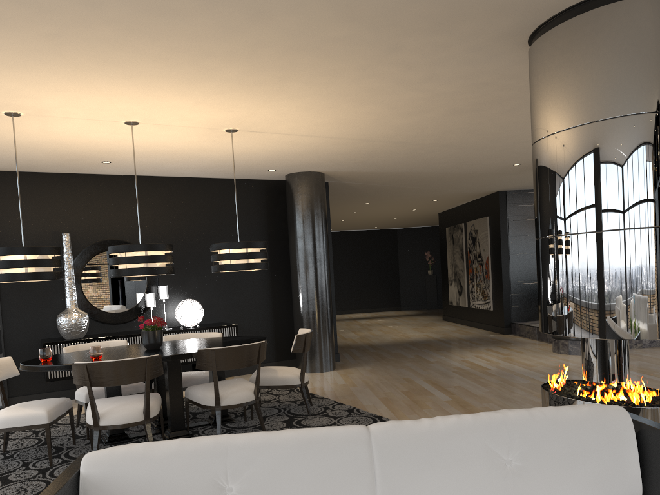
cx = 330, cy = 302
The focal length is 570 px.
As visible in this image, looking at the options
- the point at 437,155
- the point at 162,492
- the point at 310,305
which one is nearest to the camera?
the point at 162,492

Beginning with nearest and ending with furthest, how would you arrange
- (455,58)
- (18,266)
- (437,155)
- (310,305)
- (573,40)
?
1. (573,40)
2. (455,58)
3. (18,266)
4. (437,155)
5. (310,305)

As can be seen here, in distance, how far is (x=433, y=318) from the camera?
608 inches

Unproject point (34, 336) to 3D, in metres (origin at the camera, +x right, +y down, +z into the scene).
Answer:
(-3.48, 0.40, 6.70)

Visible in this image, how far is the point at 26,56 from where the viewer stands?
11.1 feet

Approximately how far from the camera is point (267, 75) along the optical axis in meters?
3.95

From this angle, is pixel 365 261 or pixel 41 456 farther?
pixel 365 261

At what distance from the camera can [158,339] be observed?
16.3 feet

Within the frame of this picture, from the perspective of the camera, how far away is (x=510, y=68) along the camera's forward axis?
409cm

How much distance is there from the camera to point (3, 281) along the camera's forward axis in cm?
427

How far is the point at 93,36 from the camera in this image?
10.4ft

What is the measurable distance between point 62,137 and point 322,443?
4587mm

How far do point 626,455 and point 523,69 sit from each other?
10.1 feet

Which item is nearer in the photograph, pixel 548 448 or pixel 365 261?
pixel 548 448

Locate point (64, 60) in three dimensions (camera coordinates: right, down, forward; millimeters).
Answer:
(-1633, -1481, 3496)

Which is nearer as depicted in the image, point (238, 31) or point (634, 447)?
point (634, 447)

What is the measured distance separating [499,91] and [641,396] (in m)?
2.69

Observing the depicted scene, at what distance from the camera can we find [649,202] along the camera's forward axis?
2975 mm

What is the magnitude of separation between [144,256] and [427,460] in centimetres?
347

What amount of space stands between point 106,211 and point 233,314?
6.91ft

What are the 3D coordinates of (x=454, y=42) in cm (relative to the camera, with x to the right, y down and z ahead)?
(78, -162, 356)

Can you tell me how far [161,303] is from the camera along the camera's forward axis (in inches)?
292

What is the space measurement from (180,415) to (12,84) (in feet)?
9.08
